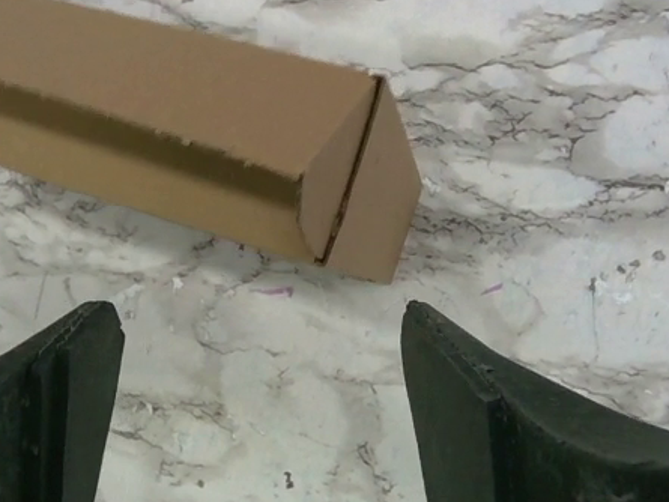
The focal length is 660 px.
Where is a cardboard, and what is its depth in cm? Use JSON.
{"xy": [232, 136], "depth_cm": 16.7}
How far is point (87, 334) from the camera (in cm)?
12.5
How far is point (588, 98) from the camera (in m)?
0.35
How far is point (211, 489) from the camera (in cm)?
37.9
